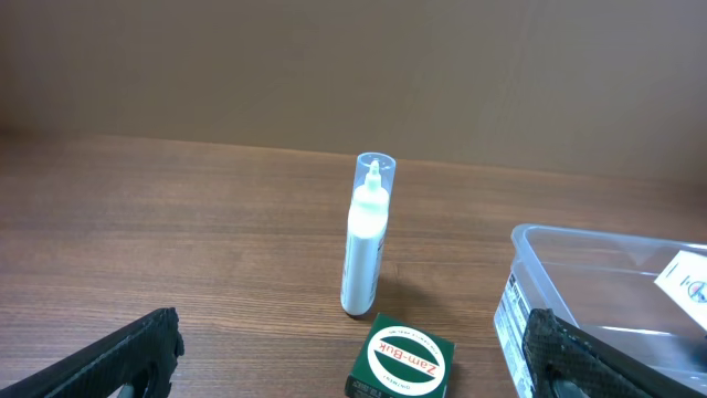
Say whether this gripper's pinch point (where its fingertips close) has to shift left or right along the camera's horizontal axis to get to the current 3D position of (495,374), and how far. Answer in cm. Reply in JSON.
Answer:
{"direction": "right", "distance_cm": 11.3}

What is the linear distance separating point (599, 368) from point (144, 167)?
0.577m

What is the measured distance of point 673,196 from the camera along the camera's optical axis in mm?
625

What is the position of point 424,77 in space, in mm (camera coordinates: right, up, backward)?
(112, 195, -570)

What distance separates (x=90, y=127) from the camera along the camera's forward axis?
60.0 cm

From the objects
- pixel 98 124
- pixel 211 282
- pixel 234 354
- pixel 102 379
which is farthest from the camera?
pixel 98 124

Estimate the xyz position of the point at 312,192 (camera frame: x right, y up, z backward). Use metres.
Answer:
(-0.059, 0.010, -0.502)

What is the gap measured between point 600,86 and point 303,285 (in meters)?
0.576

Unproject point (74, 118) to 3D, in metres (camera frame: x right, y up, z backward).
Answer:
(-0.467, 0.136, -0.592)

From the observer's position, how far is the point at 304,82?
570 millimetres

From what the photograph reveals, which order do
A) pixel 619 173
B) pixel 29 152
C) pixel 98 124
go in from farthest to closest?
pixel 619 173, pixel 98 124, pixel 29 152

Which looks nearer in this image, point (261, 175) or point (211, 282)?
point (211, 282)

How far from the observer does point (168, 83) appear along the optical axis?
0.567 metres

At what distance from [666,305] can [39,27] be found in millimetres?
848

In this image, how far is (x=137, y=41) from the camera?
53.4 cm

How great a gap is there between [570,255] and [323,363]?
22.1 centimetres

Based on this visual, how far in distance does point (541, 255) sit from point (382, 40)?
0.393 meters

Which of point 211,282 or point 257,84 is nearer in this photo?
point 211,282

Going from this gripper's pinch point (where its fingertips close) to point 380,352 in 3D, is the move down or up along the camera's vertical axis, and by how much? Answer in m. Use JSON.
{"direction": "down", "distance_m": 0.077}

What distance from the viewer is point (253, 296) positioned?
327mm

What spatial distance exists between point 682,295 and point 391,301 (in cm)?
25.2

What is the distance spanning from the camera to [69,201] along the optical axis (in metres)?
0.426

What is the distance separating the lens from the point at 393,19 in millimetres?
524

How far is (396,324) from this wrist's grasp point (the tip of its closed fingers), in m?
0.201

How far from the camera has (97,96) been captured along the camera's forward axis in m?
0.575

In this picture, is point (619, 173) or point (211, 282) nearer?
point (211, 282)

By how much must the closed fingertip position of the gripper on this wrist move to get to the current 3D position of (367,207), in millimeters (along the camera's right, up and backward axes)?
(11, 28, -177)
